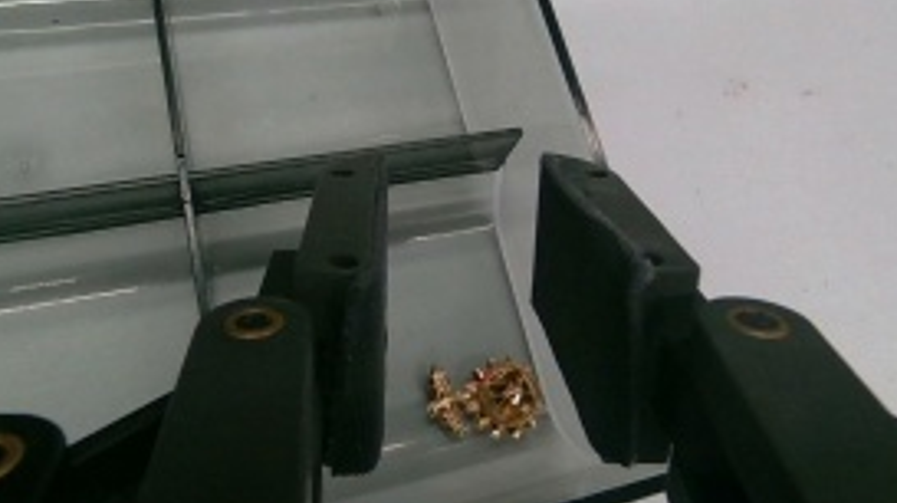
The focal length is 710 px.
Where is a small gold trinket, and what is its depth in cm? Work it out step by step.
Position in the image: (491, 399)
Opposite edges: (428, 399), (540, 399)
Apparent size = 540 - 428 = 112 px
True size ≈ 2.2 cm
Distance = focal length * true size / apparent size = 710 * 2.2 / 112 = 13.9 cm
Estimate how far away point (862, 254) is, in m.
0.166
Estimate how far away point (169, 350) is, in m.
0.127
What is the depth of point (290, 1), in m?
0.156
